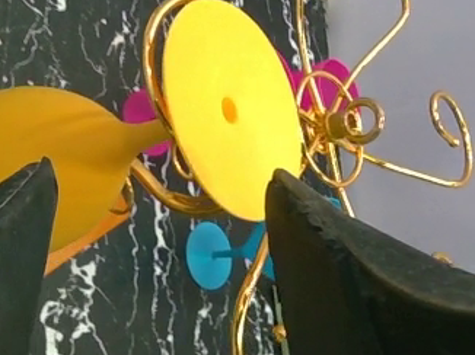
Is the disc located at (225, 82) less than 100 millimeters from the gripper's fingertips?

Yes.

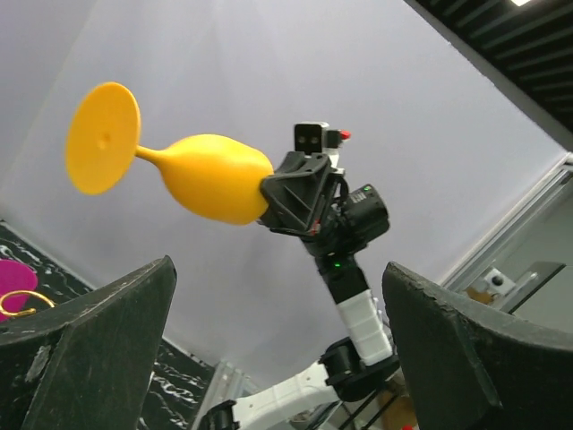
Is the disc located at (106, 124) less than 230 millimeters from the gripper's fingertips?

Yes.

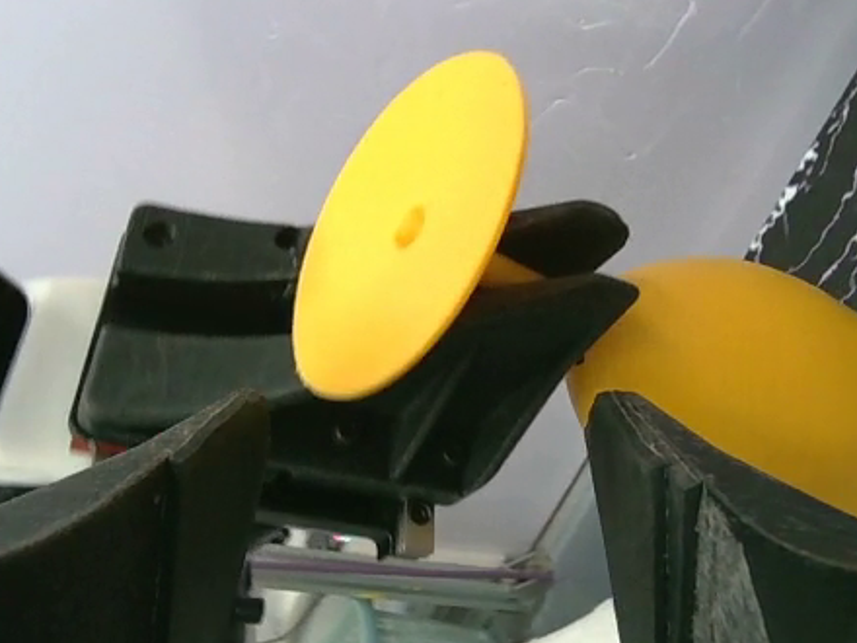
Is the disc located at (419, 203) less than 20 millimeters from the gripper's fingertips?

No.

